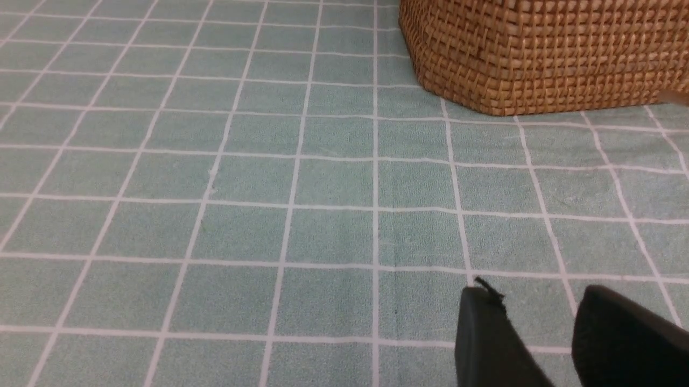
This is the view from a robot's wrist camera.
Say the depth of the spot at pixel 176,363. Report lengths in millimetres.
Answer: It's about 216 mm away.
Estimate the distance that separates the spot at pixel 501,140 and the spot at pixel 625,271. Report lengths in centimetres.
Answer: 11.0 cm or so.
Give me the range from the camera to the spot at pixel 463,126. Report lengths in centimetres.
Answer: Its depth is about 32.8 cm.
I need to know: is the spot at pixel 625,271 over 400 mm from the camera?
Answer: no
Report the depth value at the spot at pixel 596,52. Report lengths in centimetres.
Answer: Roughly 30.6 cm.
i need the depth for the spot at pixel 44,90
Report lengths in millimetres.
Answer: Close to 352 mm.
